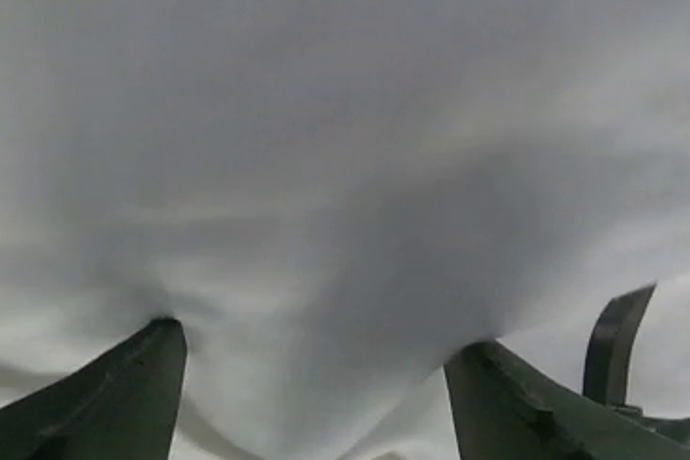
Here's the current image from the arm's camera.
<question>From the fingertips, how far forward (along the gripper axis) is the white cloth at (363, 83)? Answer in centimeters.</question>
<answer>About 1cm.</answer>
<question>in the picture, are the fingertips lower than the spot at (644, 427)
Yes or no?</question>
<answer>No.</answer>
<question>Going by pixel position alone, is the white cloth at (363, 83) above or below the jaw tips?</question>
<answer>Above.</answer>
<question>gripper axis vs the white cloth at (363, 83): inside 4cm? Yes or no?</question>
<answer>No.</answer>
